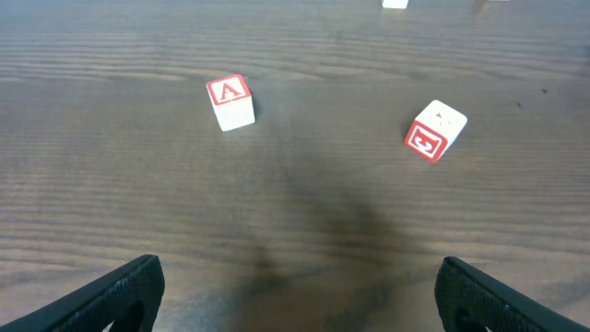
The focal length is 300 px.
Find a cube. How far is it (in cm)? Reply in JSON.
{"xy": [439, 124], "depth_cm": 22.1}
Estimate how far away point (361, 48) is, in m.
0.322
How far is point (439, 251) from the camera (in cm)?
19.9
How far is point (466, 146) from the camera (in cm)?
24.9
